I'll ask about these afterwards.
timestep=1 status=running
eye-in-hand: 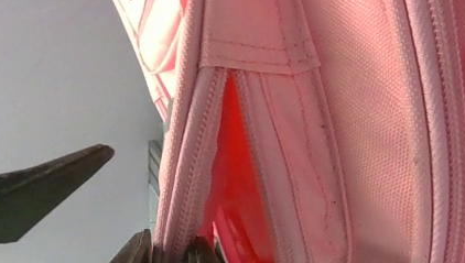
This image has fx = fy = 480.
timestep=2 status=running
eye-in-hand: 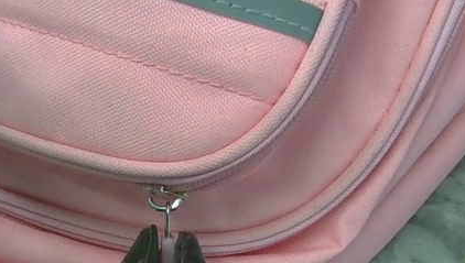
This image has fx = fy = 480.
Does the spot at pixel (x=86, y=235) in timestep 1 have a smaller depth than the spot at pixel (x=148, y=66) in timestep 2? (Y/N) N
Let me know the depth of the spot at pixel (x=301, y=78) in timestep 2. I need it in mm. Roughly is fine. 129
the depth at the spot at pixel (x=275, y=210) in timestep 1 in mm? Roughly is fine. 138
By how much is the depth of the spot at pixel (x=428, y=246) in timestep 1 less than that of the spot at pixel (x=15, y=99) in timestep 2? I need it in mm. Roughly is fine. 20
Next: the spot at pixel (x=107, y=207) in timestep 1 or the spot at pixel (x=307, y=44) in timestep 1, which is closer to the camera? spot at pixel (x=307, y=44) in timestep 1
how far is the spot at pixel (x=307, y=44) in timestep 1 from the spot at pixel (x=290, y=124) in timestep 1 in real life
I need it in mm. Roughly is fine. 22
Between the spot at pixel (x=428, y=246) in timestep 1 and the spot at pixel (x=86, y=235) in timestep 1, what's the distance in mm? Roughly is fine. 749
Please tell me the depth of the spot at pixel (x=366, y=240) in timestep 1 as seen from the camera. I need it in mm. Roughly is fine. 139
